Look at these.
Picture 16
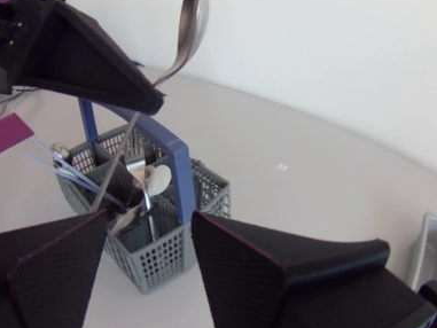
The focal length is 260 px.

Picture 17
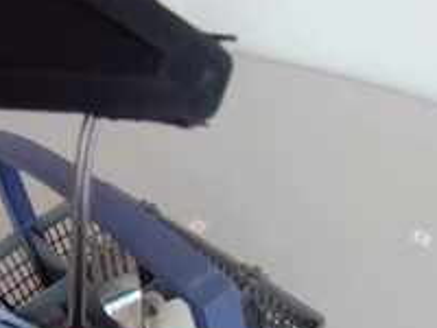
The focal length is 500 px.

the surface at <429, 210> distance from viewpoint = 49.9 centimetres
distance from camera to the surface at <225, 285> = 17.9 centimetres
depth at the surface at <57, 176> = 23.2 centimetres
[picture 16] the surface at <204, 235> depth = 11.0 centimetres
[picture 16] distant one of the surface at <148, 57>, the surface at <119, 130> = the surface at <148, 57>
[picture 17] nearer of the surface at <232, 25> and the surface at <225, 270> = the surface at <225, 270>
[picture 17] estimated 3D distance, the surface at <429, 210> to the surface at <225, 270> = 29.3 centimetres
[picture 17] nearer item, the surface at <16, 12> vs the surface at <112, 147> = the surface at <16, 12>
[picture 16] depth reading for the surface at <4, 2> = 8.3 centimetres
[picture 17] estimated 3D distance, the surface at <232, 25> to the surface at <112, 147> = 33.9 centimetres
